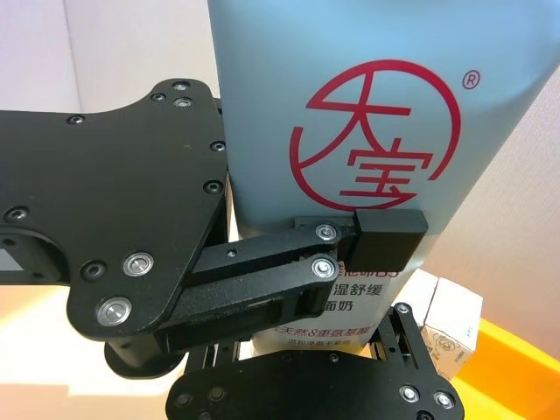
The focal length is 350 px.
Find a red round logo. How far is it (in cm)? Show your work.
Position in the image: (386, 165)
Endpoints: (305, 192), (444, 81)
Apparent span = sqrt((444 - 305)^2 + (192 - 81)^2) = 178 px
Actual span: about 3.8 cm
Depth = focal length * actual span / apparent span = 350 * 3.8 / 178 = 7.5 cm
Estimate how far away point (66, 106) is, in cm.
57.3
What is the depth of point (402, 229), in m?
0.087
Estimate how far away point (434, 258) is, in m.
0.341
